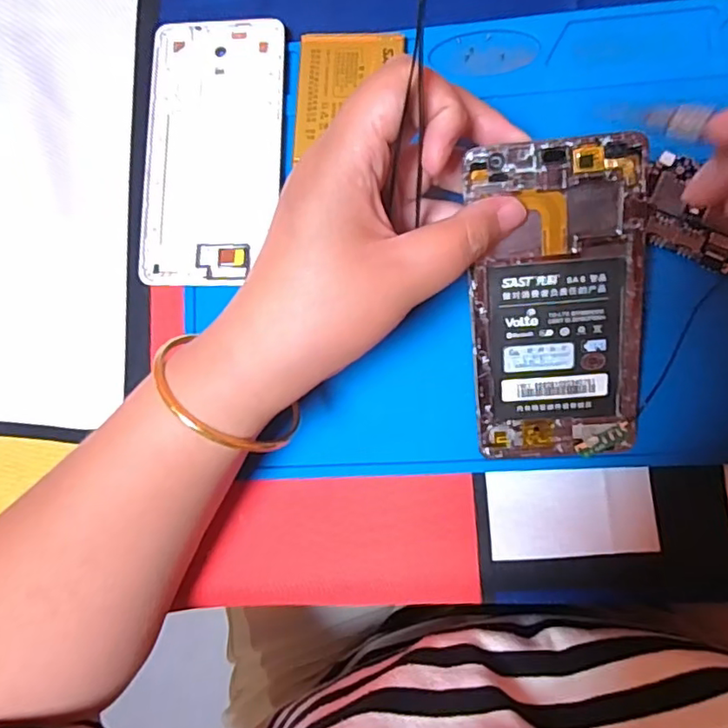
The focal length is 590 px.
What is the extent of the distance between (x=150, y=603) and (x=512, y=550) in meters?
0.160

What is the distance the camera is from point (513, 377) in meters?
0.261

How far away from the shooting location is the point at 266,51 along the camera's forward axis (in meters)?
0.299

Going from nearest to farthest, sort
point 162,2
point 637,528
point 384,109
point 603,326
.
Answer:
point 384,109 → point 603,326 → point 637,528 → point 162,2

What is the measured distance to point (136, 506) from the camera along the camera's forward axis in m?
0.225

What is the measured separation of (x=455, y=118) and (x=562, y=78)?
12.7 cm

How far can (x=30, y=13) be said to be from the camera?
31.9 centimetres

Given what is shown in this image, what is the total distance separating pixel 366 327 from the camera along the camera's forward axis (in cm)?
20.6

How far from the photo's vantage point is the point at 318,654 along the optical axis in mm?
451

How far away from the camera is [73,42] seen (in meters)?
0.316

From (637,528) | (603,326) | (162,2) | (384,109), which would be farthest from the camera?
(162,2)

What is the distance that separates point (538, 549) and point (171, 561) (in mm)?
161

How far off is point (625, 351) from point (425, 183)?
112mm

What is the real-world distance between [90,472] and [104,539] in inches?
1.00

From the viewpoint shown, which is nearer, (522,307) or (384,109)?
(384,109)

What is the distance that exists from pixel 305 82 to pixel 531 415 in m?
0.204

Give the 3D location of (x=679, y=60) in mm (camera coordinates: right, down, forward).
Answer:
(160, -154, 277)

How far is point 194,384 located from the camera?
0.704ft

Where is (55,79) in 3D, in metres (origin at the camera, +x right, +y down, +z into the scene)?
(-0.170, -0.159, 0.314)

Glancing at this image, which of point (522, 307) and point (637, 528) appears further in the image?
point (637, 528)

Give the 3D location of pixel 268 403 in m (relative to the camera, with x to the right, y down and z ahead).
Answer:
(-0.034, 0.013, 0.215)

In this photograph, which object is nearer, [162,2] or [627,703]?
[627,703]

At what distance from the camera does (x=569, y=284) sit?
0.240 m
